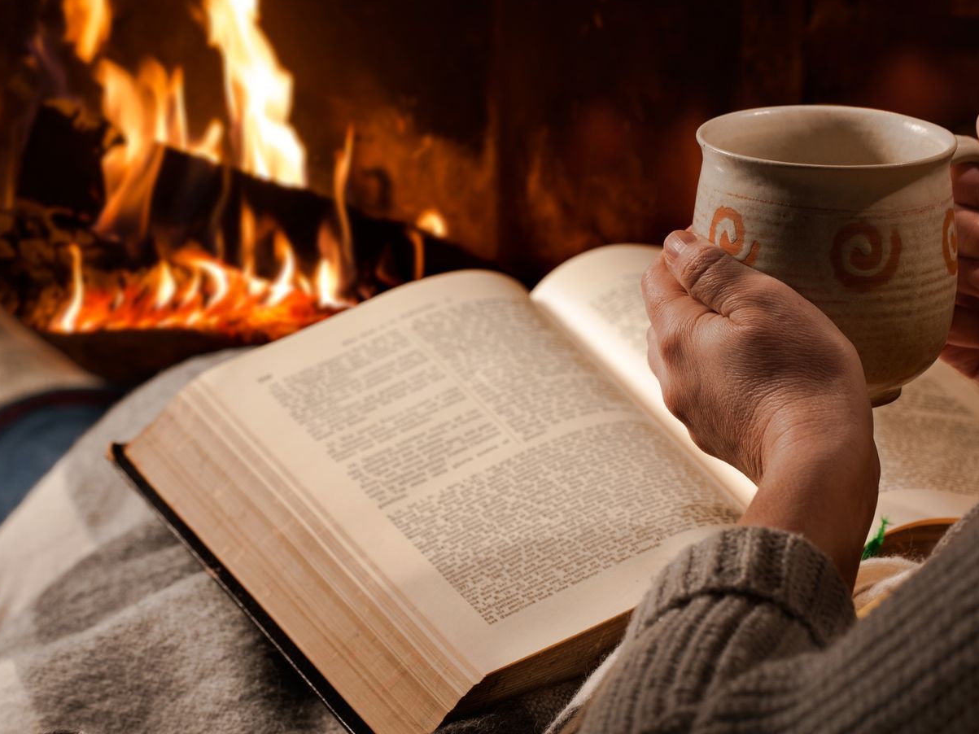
Width of the ceramic mug @ (845, 221) please.
a. 10.1 cm b. 2.2 cm c. 4.8 cm
-> a
What's the camera's distance to the ceramic mug @ (845, 221)?
a. 65.8 cm b. 97.6 cm
-> a
Looking at this photo, what's the depth of the burning log @ (223, 211)?
a. 120.5 cm b. 85.8 cm
-> a
